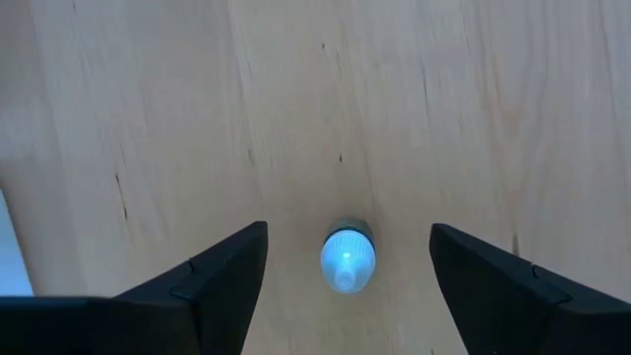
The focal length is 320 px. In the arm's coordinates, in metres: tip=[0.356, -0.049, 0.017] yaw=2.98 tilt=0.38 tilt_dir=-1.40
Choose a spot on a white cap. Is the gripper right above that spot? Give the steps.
White cap: pixel (347, 261)
Where the gripper would land: (347, 236)
Error right in the picture ≈ 0.000 m
Error up in the picture ≈ -0.005 m
Picture right, in the arm's axes = (cos(yaw), sin(yaw)) = (cos(2.98), sin(2.98)) = (-0.987, 0.161)
Picture up, in the arm's axes = (-sin(yaw), cos(yaw)) = (-0.161, -0.987)
Move = error right * picture right + error up * picture up = 0.000 * (-0.987, 0.161) + (-0.005) * (-0.161, -0.987) = (0.001, 0.005) m
Target = tip + move = (0.356, -0.049) + (0.001, 0.005) = (0.357, -0.044) m
Distance to move = sqrt(0.001^2 + 0.005^2) = 0.005 m
Lined up (within 0.02 m)? 0.005 < 0.02, so yes
